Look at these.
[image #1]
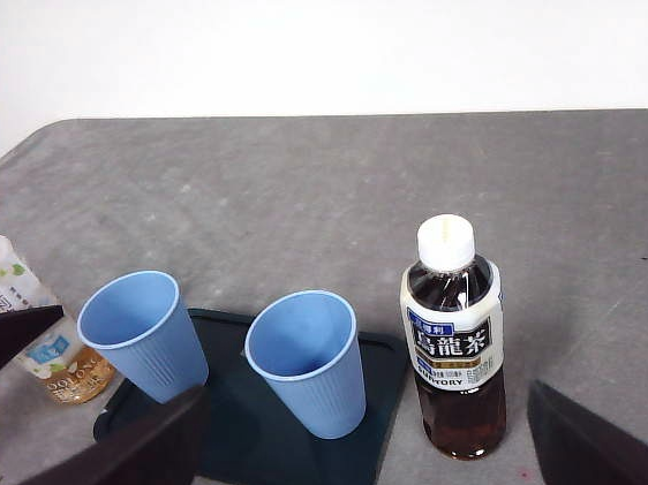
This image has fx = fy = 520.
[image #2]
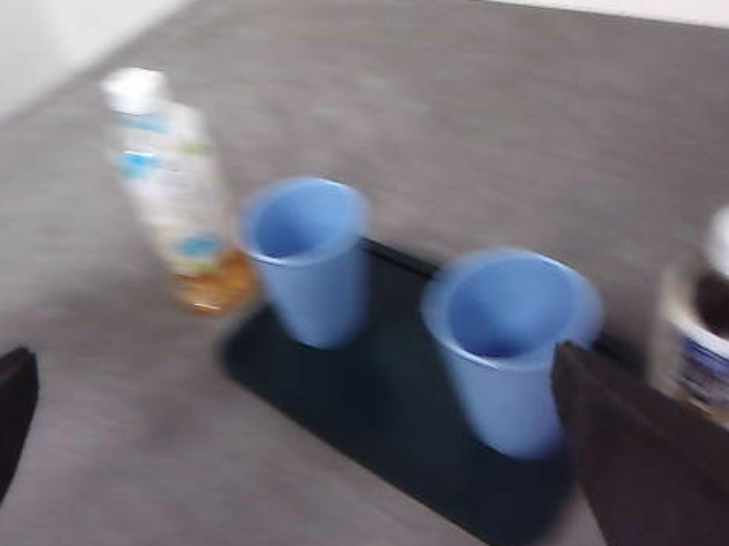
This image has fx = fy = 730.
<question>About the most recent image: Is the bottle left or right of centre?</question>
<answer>left</answer>
